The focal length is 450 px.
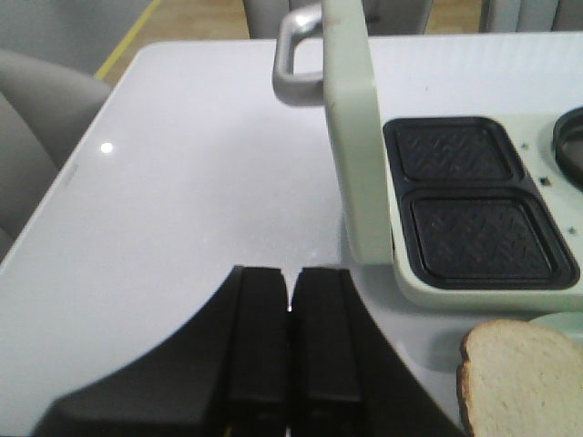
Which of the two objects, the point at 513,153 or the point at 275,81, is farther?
the point at 513,153

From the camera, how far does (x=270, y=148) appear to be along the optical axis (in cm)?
61.0

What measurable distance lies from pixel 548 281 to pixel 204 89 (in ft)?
1.833

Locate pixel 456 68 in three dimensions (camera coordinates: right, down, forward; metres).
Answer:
(0.271, -0.213, 0.740)

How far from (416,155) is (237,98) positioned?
1.072 ft

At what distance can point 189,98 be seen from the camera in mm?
711

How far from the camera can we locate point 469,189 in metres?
0.449

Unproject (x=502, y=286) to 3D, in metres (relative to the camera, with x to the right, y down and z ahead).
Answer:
(0.171, 0.072, 0.367)

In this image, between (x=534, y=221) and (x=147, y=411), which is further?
(x=534, y=221)

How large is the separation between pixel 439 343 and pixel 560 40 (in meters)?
0.665

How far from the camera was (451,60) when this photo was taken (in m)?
0.762

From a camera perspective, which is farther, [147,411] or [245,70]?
[245,70]

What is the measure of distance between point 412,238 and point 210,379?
0.359m

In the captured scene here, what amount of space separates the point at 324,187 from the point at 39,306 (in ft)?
1.087

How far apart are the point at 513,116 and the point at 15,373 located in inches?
22.71

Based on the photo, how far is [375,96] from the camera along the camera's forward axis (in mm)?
250

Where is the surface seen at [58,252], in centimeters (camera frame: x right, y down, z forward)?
(-25.7, 6.0, 49.5)

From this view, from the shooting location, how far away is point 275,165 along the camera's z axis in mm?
586

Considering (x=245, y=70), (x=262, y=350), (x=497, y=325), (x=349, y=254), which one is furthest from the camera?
(x=245, y=70)

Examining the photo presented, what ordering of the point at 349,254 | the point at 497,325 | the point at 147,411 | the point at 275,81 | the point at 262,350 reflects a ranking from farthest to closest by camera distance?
the point at 349,254 > the point at 497,325 > the point at 275,81 > the point at 262,350 > the point at 147,411

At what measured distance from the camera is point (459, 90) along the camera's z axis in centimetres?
68.9

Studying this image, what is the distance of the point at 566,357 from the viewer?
0.349 metres

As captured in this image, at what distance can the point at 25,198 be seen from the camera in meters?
0.661
